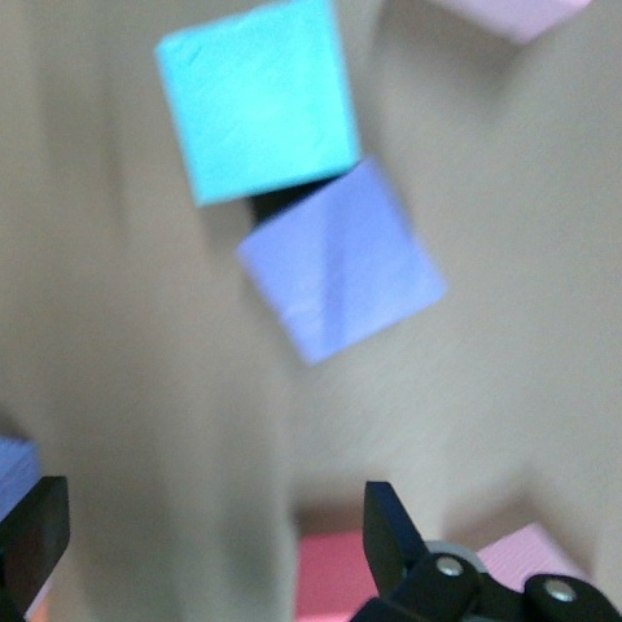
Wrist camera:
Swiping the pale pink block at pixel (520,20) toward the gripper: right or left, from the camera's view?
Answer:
left
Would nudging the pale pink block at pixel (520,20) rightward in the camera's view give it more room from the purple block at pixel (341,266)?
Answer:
yes
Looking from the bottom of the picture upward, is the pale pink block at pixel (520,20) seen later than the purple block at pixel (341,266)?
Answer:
yes
